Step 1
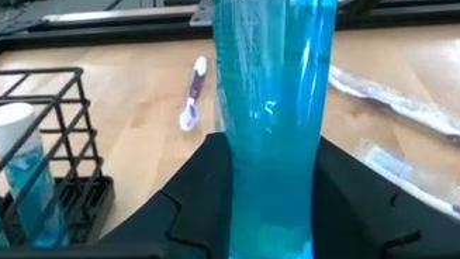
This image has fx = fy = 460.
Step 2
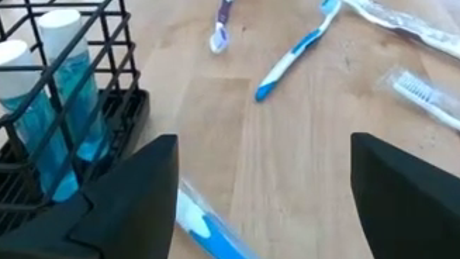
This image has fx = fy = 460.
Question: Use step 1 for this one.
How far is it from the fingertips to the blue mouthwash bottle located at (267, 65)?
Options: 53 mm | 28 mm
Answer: 28 mm

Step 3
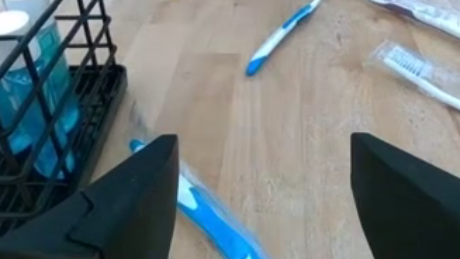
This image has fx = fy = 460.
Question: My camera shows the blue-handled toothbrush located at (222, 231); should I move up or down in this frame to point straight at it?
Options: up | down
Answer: down

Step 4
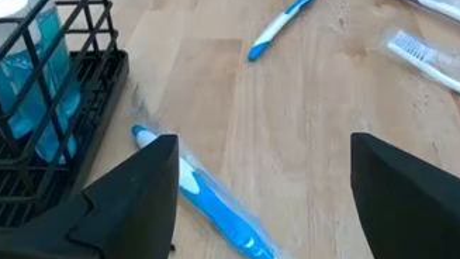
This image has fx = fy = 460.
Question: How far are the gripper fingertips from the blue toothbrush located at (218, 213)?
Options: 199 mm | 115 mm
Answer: 115 mm

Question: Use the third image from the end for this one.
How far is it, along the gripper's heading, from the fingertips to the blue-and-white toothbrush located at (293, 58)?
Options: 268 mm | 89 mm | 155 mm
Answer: 268 mm

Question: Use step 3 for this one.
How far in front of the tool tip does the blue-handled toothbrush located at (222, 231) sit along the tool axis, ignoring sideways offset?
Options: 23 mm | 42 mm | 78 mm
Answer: 78 mm

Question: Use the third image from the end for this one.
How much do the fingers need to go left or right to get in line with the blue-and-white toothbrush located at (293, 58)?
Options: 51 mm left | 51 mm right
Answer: 51 mm right

